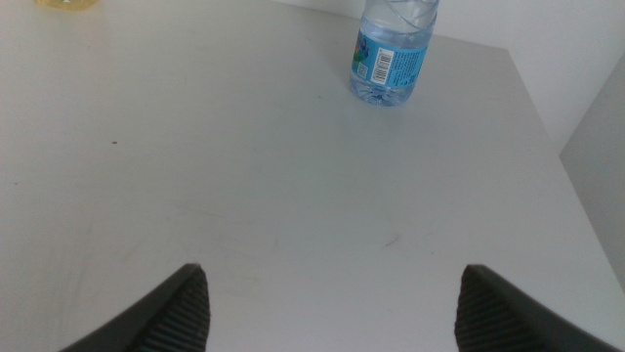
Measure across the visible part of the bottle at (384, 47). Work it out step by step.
Actual span ~ 6.2 cm
Opposite edges: (357, 41), (424, 56)
Span in the image = sqrt((424 - 357)**2 + (56 - 41)**2) = 69 px
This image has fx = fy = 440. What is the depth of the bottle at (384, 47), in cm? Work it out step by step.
Distance from the camera = focal length * actual span / span in the image = 440 * 6.2 / 69 = 39.5 cm
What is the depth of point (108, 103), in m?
0.364
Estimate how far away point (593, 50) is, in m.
0.572
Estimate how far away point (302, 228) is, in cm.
29.7
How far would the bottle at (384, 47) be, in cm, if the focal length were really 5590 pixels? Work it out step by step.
Distance from the camera = focal length * actual span / span in the image = 5590 * 6.2 / 69 = 502.3 cm
